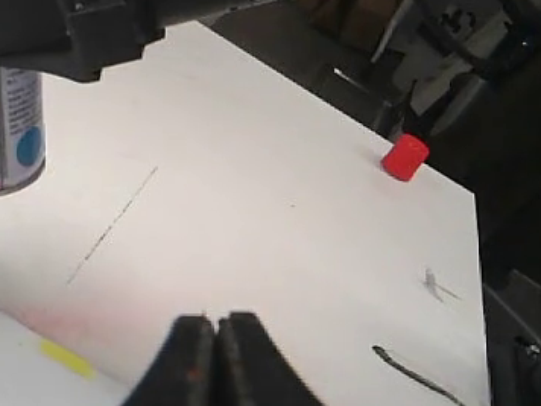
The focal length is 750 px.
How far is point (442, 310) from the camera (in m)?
0.604
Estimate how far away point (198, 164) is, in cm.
59.1
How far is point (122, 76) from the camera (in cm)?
63.8
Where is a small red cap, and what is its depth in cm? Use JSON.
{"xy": [404, 157], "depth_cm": 74.2}
